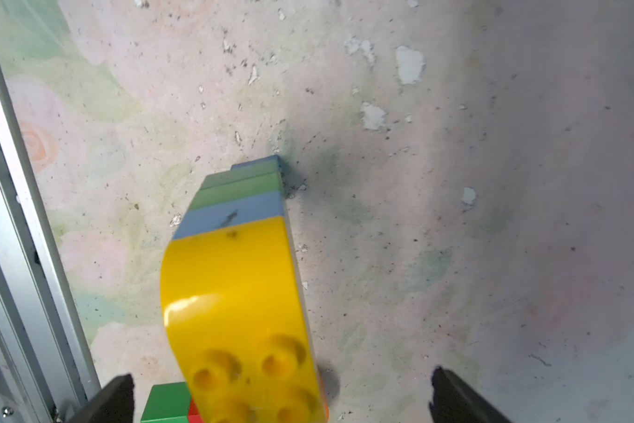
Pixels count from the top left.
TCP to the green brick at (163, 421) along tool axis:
9.3 centimetres
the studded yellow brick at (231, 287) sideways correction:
Left by 1.1 centimetres
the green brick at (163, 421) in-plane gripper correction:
Left by 9.1 centimetres and down by 17.1 centimetres
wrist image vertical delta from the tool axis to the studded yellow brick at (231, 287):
Up by 3.9 centimetres
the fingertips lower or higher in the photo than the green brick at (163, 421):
Higher
